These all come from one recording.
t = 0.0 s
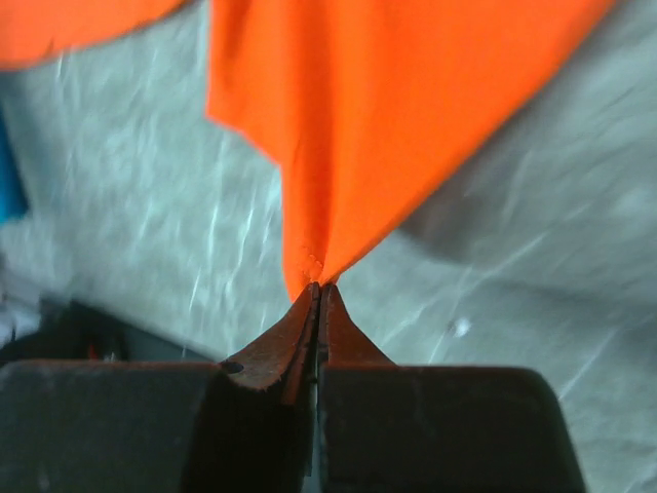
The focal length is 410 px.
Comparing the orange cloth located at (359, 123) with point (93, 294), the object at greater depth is point (93, 294).
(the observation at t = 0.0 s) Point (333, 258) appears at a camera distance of 17.2 centimeters.
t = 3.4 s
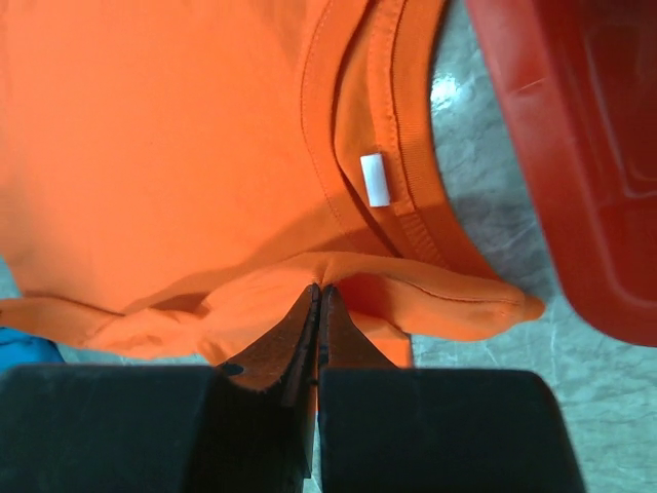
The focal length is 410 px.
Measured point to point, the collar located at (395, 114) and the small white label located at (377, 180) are 3.3 centimeters apart.
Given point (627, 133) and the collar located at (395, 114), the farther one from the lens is the collar located at (395, 114).
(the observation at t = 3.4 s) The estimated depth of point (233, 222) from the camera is 27.7 centimeters.
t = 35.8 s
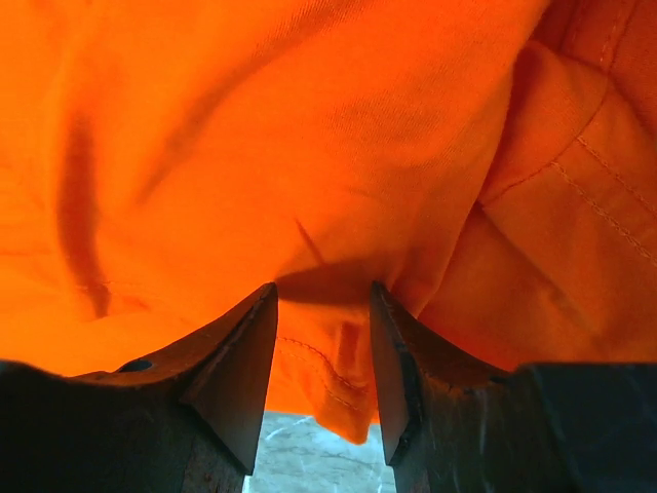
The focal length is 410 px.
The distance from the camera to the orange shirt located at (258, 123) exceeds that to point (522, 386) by 8.8 centimeters.
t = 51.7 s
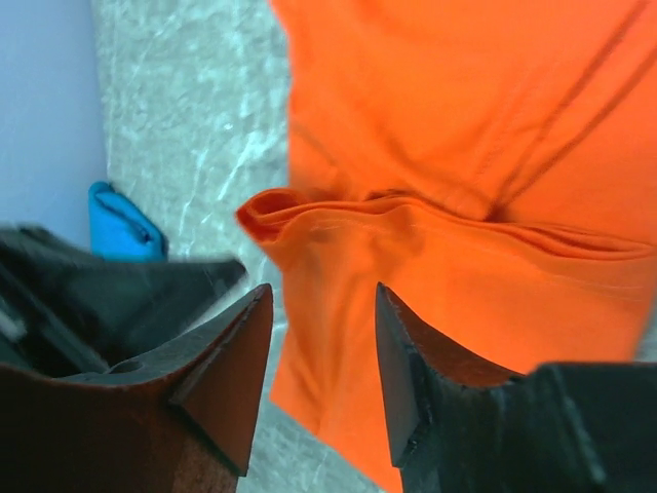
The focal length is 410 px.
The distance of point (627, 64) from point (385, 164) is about 10.3 centimeters.
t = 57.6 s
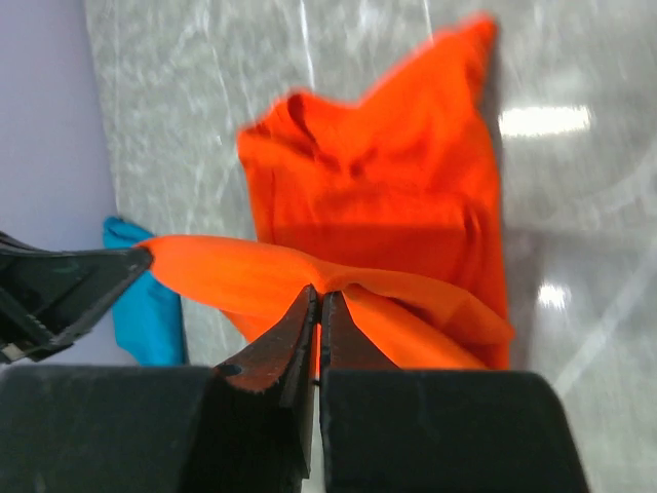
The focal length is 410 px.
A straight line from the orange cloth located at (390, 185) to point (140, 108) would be 42.0 centimeters long.
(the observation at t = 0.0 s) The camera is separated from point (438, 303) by 17.9 centimeters.
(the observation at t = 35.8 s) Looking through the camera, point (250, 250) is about 14.7 centimeters away.
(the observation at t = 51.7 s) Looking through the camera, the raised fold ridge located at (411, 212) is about 19.8 centimeters away.
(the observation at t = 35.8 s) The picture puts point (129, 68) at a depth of 12.6 centimeters.
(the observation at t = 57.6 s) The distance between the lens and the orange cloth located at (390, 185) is 28.5 centimeters.
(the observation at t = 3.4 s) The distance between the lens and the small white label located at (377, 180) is 20.4 centimeters.
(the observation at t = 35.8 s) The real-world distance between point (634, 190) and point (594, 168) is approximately 1.2 centimeters.
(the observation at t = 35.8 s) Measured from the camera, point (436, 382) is 6.2 centimeters away.
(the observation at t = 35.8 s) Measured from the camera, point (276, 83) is 11.4 centimeters away.
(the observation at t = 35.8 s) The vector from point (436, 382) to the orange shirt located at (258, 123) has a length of 9.3 centimeters.
